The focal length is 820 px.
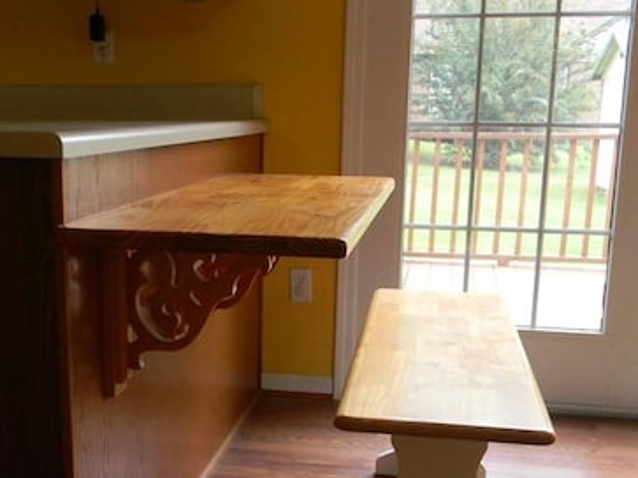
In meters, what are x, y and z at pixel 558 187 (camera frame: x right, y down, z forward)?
(0.74, -0.16, 2.65)

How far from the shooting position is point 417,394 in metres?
1.50

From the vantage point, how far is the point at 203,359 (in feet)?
6.79

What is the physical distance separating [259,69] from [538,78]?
2.81 ft

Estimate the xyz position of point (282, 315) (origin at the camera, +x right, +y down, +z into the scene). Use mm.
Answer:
(-125, 257, 2749)

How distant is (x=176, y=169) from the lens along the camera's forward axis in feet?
5.99

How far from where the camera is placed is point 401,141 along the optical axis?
2.64 metres

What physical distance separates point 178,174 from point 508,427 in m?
0.91

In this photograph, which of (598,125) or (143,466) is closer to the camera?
(143,466)

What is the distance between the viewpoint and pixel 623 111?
2.59m

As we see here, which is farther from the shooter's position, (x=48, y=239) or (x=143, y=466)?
(x=143, y=466)

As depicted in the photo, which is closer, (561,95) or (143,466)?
(143,466)

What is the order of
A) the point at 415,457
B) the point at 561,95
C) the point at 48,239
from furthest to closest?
the point at 561,95 → the point at 415,457 → the point at 48,239

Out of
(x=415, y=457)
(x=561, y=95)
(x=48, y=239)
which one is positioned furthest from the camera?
(x=561, y=95)

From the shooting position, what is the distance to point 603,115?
2.61m

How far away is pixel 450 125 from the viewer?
266 centimetres

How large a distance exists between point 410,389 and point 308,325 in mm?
1231

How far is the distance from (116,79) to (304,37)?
0.63m

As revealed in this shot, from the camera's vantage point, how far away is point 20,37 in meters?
2.71

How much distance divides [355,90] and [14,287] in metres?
1.57

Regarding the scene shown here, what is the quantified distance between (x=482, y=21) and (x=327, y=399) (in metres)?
1.29

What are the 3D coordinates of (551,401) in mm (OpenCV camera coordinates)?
(757, 535, 2735)

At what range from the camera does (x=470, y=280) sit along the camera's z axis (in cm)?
273
